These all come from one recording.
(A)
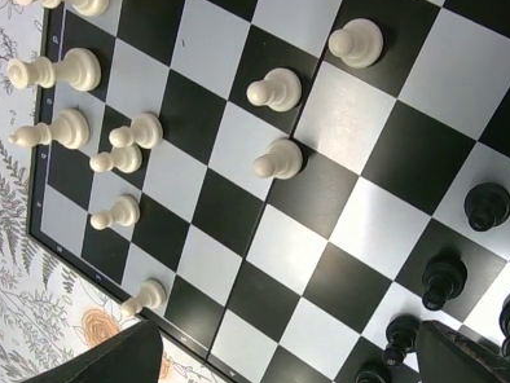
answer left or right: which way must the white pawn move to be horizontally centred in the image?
Left.
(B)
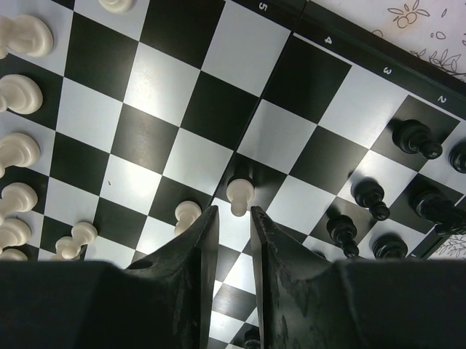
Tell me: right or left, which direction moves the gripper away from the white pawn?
Right.
